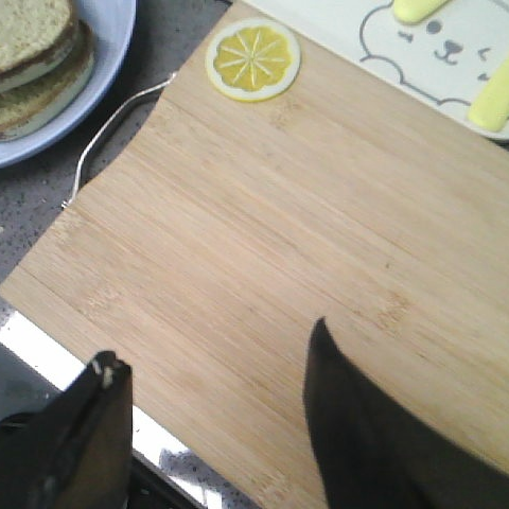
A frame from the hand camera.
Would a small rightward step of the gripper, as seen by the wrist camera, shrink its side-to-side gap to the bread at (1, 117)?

no

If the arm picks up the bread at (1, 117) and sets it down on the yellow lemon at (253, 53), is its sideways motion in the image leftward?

no

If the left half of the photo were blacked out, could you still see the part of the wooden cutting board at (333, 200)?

yes

